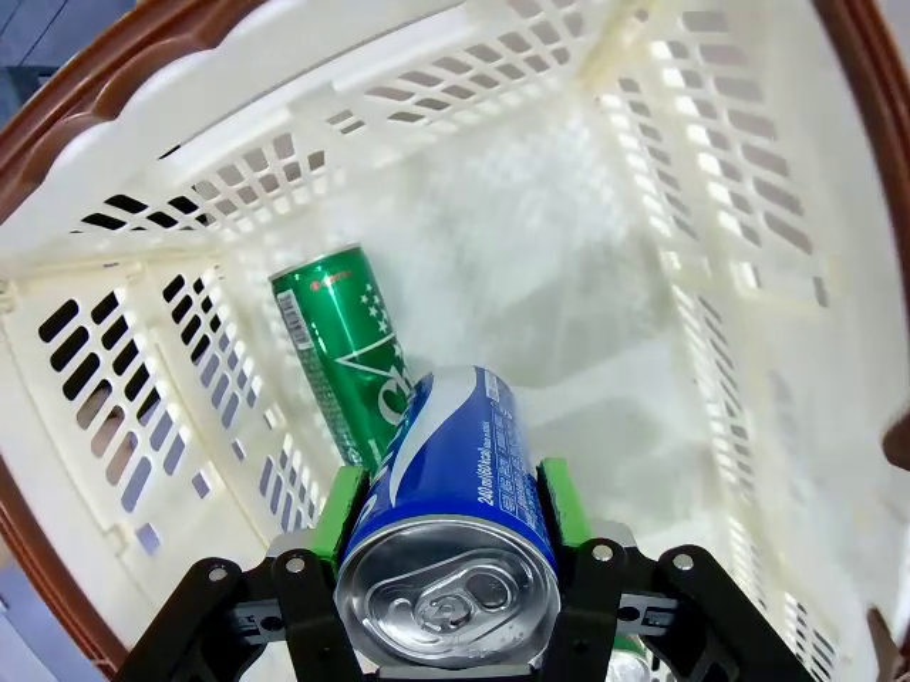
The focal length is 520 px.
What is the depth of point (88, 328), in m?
0.16
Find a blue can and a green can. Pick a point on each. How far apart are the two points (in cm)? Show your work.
Blue can: at (452, 527), depth: about 10.1 cm
Green can: at (343, 348), depth: about 24.2 cm
Difference across the image: about 6.4 cm
Depth difference = 24.2 - 10.1 = 14.1 cm
Straight-line distance = sqrt(difference across the image^2 + depth difference^2) = sqrt(6.4^2 + 14.1^2) = 15.5 cm
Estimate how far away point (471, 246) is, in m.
0.28
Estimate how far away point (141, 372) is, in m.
0.19
